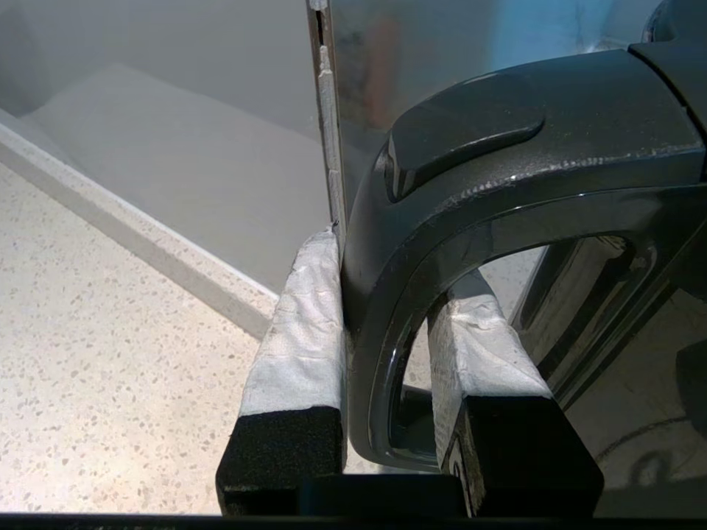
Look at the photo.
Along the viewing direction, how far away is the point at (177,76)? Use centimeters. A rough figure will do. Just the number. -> 20
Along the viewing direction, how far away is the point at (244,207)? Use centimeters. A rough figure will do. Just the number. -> 24
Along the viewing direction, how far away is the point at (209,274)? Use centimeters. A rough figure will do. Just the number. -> 30
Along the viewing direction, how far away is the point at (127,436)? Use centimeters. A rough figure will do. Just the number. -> 27
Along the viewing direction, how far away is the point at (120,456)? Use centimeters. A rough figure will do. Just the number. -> 27
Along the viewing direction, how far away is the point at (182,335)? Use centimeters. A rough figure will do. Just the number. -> 32
